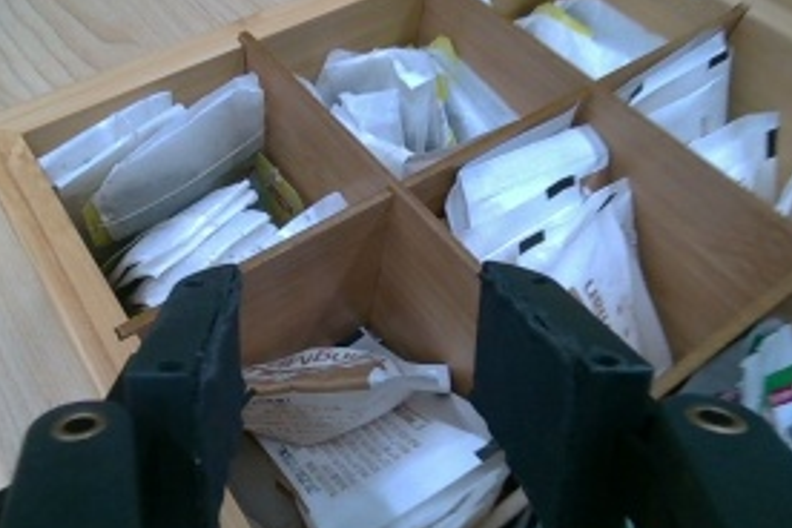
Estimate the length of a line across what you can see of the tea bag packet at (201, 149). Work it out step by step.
Physical size ≈ 5.5 cm
Endpoints: (101, 217), (261, 110)
Size in pixels = √((261 − 101)² + (217 − 110)²) = 192 px
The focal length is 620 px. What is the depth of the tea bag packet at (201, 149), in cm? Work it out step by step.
Depth = focal length × physical size ÷ size in pixels = 620 × 5.5 ÷ 192 = 17.8 cm
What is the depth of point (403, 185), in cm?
14.9
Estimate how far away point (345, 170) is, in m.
0.163
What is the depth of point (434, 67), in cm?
20.2
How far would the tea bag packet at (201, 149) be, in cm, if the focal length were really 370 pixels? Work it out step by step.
Depth = focal length × physical size ÷ size in pixels = 370 × 5.5 ÷ 192 = 10.6 cm
